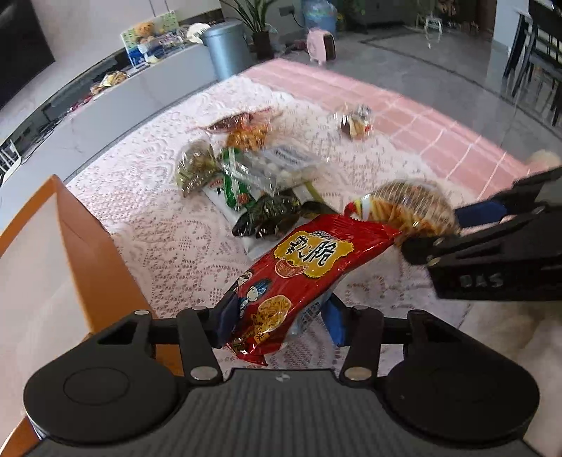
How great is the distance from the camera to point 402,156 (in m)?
0.287

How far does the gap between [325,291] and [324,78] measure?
1.509 ft

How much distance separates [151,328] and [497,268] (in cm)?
12.9

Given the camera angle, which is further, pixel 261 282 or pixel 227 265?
pixel 227 265

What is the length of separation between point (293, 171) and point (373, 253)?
5.69 inches

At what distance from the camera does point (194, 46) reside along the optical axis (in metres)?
1.239

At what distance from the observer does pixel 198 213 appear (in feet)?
0.909

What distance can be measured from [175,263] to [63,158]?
61.46 inches

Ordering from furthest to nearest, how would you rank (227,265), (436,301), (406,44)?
(406,44) → (227,265) → (436,301)

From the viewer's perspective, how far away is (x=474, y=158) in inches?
10.63

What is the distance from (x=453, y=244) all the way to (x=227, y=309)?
0.378ft

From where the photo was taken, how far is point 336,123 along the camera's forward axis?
13.31 inches

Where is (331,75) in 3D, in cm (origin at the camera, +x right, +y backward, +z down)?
(9.7, -44.4, -31.7)

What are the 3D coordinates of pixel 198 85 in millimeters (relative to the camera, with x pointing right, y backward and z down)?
(-541, -1440, -972)

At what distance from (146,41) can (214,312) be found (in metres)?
1.784

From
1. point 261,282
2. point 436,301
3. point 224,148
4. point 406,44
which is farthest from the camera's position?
point 406,44

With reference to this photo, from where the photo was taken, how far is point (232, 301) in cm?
12.5

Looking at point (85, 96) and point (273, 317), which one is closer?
point (273, 317)

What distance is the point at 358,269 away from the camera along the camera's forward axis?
0.215 metres

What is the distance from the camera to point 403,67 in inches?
53.00

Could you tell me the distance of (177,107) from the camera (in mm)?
455

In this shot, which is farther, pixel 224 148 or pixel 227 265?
pixel 224 148

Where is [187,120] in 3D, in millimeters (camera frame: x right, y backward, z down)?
(-168, -413, -204)
